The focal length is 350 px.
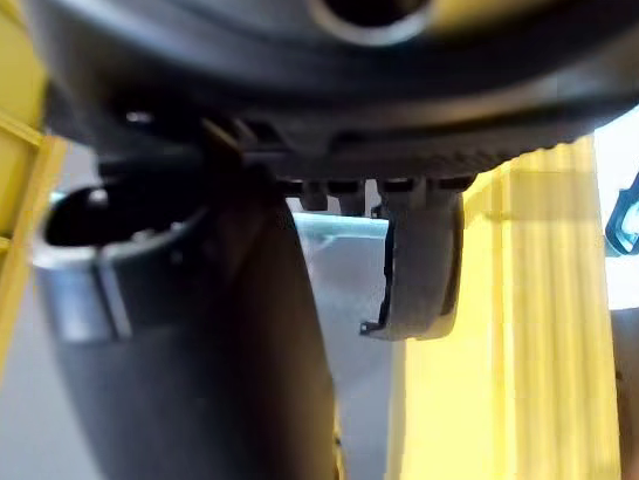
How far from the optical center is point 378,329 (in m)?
0.162

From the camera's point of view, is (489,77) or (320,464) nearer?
(489,77)

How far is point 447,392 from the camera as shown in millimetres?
158

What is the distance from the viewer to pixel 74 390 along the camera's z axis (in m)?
0.053

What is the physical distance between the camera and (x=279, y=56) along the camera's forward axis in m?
0.049

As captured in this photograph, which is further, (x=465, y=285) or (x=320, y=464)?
(x=465, y=285)

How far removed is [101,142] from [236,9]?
0.032 m

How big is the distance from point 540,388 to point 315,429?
0.078 m

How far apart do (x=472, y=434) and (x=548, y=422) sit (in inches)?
1.16

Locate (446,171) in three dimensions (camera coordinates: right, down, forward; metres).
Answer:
(0.026, -0.014, 0.071)

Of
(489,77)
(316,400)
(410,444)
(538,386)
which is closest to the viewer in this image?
(489,77)

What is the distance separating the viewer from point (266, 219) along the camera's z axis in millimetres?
64

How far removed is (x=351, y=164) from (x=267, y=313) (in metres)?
0.032

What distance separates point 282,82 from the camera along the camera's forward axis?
51mm

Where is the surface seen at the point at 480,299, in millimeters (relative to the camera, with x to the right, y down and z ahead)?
(56, 21, 121)

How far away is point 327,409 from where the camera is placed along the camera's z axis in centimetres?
7.8

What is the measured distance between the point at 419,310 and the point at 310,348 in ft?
0.269

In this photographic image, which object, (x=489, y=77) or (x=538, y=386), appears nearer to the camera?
(x=489, y=77)

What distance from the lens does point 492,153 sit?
0.063 m

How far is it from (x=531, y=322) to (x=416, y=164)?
0.252 feet

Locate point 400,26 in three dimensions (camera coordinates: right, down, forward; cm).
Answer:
(1.1, -2.9, 4.6)

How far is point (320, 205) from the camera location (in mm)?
118

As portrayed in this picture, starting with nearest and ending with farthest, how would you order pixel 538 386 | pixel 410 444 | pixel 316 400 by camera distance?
pixel 316 400 < pixel 538 386 < pixel 410 444
